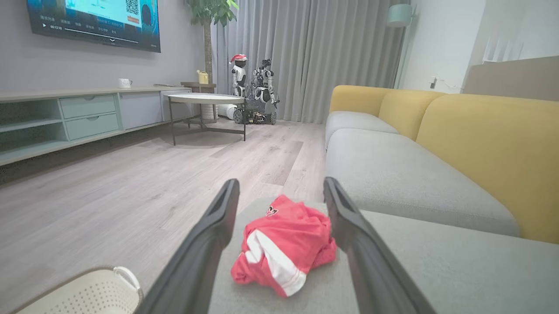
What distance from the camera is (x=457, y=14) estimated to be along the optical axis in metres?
1.774

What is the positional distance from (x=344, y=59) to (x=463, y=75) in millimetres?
2172

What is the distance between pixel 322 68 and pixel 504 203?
11.092 feet

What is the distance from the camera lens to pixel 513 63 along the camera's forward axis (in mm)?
1144

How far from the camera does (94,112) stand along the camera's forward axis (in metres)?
1.590

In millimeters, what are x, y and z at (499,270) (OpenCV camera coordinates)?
(376, 179, 343)

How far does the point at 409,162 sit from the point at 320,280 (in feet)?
2.652

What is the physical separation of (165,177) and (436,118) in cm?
180.6

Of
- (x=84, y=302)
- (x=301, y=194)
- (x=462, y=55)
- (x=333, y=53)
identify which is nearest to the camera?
(x=84, y=302)

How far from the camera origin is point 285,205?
46.4 cm

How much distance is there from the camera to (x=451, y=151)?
108.6 centimetres

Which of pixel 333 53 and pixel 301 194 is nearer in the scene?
pixel 301 194

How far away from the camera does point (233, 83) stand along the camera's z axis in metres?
3.665

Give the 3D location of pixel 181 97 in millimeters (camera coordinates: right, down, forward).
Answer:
(-911, -641, 1953)

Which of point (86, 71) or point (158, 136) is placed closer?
point (86, 71)

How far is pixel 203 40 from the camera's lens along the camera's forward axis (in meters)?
3.381

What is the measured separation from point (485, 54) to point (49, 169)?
10.622 feet

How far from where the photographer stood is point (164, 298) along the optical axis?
53mm

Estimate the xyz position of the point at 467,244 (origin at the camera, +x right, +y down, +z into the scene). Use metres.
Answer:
(0.373, 0.156, 0.410)

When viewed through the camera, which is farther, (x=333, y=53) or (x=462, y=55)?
(x=333, y=53)

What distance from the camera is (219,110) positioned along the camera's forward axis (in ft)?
12.019

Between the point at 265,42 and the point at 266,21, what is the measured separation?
0.312 meters

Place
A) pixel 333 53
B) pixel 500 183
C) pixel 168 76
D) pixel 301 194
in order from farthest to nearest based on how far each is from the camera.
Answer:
pixel 333 53
pixel 168 76
pixel 301 194
pixel 500 183
